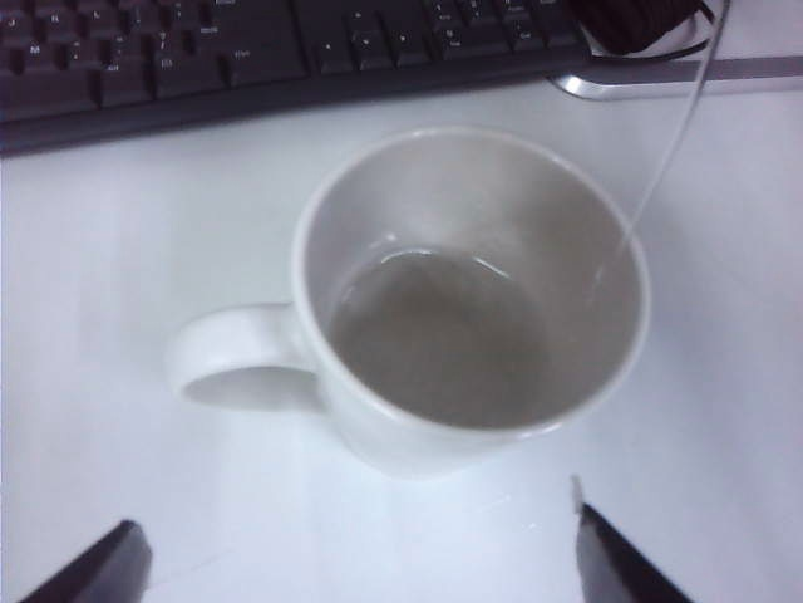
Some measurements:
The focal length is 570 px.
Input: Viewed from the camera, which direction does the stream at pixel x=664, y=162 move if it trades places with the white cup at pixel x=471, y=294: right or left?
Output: left
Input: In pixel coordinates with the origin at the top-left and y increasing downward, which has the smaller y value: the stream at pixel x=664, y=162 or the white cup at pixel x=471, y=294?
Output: the stream
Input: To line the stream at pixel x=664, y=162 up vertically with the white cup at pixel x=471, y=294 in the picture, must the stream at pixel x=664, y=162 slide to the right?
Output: no
